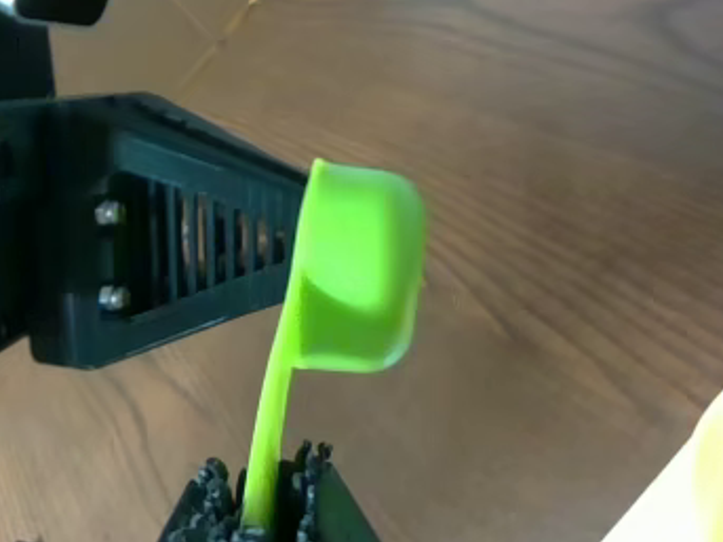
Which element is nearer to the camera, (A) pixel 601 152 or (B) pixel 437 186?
(A) pixel 601 152

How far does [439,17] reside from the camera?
0.647 meters

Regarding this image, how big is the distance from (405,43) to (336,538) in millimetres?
632

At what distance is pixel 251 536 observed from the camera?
78 millimetres

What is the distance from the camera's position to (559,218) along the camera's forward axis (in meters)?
0.471

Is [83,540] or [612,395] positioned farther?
[83,540]

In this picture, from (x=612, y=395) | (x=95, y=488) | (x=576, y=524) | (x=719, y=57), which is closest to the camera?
(x=576, y=524)

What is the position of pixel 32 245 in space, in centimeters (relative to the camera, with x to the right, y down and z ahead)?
(-7.8, -0.6, 15.3)

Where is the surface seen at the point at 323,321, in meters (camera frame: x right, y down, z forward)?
(-0.008, 0.010, 0.130)

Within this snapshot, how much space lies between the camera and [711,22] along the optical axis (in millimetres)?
490

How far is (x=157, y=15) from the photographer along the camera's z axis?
31.55 inches

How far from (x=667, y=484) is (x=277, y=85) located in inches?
21.69

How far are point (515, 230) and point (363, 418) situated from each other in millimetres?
162

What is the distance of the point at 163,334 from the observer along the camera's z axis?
16.4 centimetres

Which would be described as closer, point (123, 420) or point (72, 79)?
point (123, 420)

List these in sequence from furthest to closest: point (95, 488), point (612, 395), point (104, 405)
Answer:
point (104, 405) > point (95, 488) > point (612, 395)

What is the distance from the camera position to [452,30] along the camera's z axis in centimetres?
62.6

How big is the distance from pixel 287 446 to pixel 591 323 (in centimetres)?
21.7

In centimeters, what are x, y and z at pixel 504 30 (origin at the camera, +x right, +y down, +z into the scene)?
(11.4, -19.7, 59.1)

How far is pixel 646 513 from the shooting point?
0.338m

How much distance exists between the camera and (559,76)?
1.750ft

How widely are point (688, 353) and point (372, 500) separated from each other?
196mm

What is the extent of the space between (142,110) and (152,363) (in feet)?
1.600
